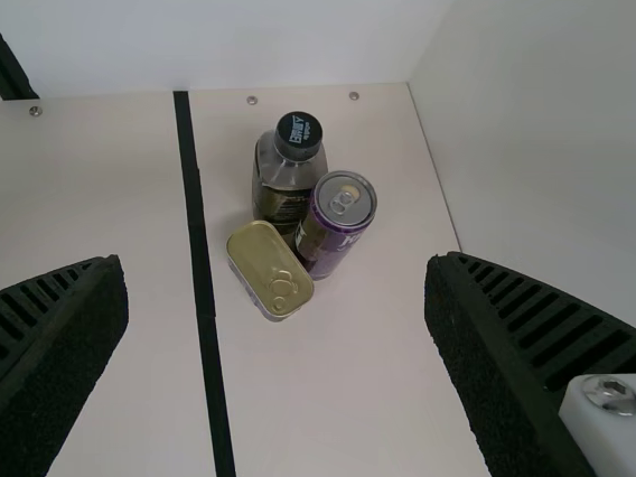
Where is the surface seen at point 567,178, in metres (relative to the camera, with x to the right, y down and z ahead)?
(0.219, -0.053, 0.389)

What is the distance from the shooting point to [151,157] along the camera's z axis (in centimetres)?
51.3

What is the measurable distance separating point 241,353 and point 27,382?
39.5 centimetres

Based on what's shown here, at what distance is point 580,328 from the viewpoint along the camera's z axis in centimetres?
8.0

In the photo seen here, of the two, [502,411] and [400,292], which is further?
[400,292]

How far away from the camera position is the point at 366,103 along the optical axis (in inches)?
23.80

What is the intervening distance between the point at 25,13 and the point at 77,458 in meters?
0.421

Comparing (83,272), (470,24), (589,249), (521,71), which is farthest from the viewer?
(470,24)

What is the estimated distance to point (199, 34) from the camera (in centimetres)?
47.9

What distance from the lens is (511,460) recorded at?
0.231 ft

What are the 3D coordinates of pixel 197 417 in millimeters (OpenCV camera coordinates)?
(-117, 173, 422)

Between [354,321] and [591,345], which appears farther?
[354,321]

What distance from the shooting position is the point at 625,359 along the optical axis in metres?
0.072

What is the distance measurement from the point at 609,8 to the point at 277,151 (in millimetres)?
277

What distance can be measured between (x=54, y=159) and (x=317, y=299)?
1.108ft

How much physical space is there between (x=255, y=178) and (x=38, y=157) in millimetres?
268

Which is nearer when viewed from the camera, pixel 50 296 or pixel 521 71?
pixel 50 296

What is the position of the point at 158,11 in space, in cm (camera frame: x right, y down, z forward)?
(-16.3, -23.2, 44.3)

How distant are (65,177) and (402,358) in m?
0.426

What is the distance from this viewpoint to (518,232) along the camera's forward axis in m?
0.455

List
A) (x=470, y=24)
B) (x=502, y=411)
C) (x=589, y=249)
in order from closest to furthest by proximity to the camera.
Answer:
(x=502, y=411)
(x=589, y=249)
(x=470, y=24)

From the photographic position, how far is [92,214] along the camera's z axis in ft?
1.558

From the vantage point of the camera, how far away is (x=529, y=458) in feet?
0.212
